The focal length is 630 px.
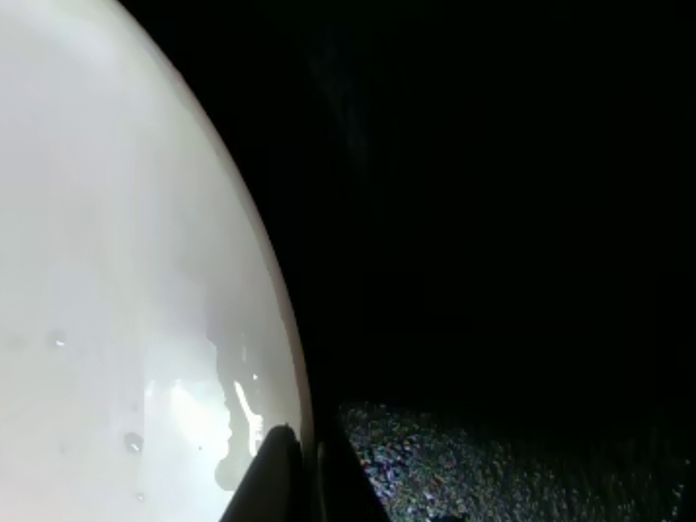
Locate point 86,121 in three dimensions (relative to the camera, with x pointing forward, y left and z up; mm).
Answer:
(108, 46, 25)

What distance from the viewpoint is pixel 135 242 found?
0.11 metres

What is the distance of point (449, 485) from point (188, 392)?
0.05 meters

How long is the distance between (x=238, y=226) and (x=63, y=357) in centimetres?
4.4

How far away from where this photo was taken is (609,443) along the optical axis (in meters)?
0.10

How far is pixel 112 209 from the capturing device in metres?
0.11

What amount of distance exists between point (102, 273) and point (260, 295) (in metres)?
0.03

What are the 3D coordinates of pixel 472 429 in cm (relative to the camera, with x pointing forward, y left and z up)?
(10.8, -2.0, -2.8)

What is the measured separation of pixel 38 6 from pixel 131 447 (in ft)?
0.27

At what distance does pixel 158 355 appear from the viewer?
0.372 feet

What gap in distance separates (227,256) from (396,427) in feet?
0.14

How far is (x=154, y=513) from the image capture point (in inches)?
4.71

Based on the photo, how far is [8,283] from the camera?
116 mm

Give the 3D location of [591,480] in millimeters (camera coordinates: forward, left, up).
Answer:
(106, -39, -35)

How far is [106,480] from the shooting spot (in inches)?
4.72

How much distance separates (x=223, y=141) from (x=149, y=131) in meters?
0.01

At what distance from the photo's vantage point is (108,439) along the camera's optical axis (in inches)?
4.65

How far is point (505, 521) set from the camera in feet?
0.36
